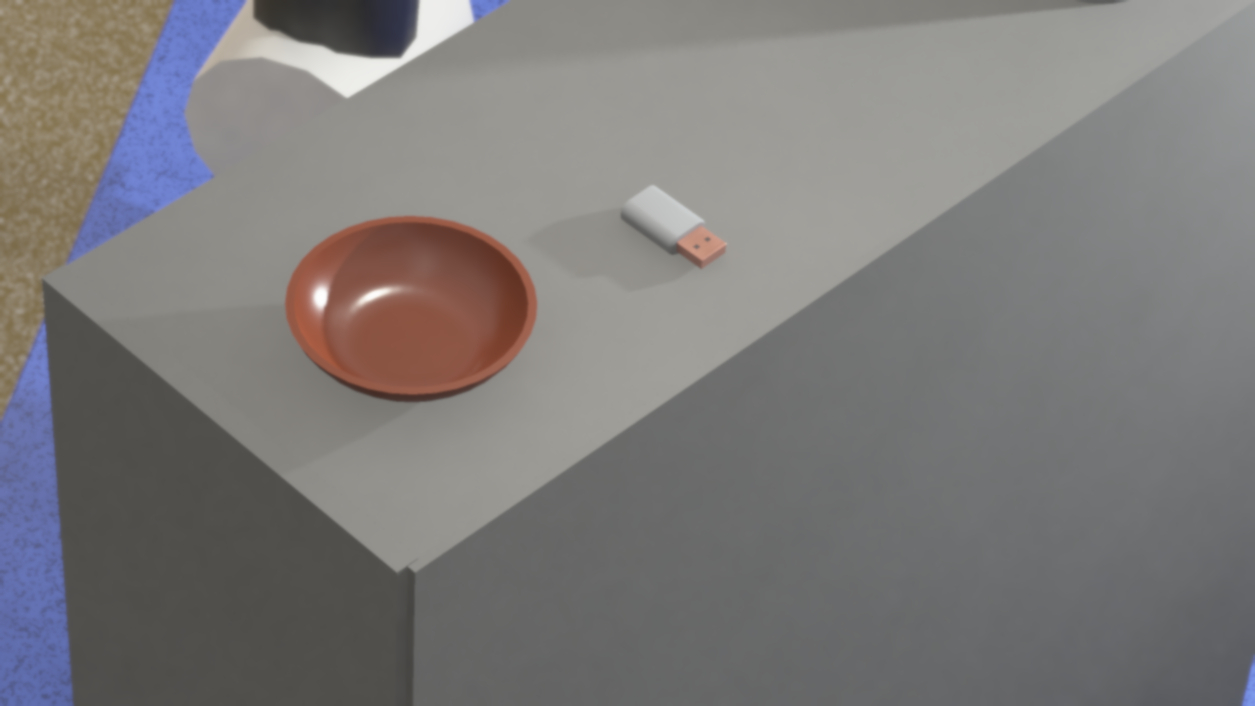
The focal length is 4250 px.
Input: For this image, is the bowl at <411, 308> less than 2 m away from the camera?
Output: Yes
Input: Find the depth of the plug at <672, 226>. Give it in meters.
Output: ~1.43 m
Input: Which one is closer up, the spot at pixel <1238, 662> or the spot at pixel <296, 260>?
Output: The spot at pixel <296, 260>
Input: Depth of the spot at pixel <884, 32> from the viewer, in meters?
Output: ~1.52 m
